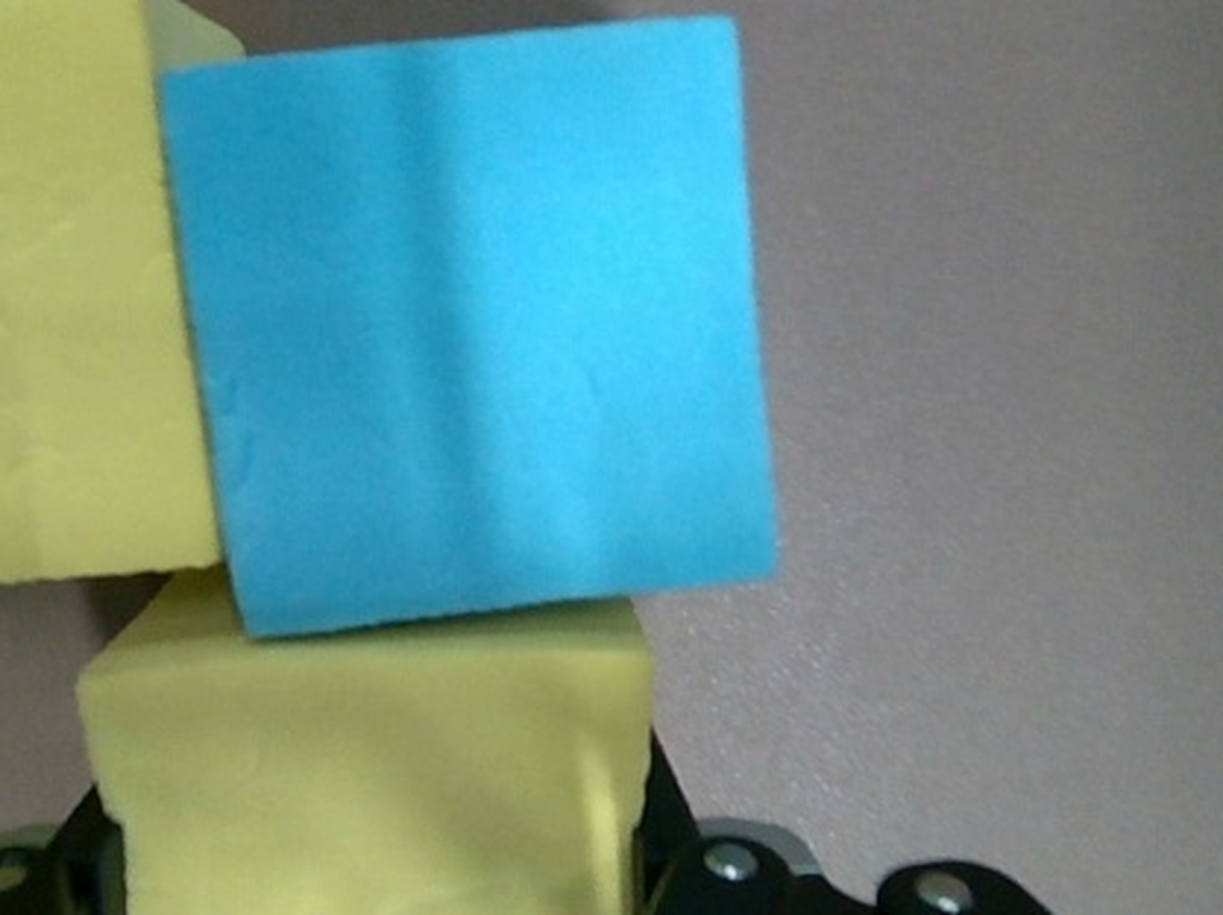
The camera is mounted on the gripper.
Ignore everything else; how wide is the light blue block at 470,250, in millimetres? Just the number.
59
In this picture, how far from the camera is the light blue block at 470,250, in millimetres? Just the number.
118
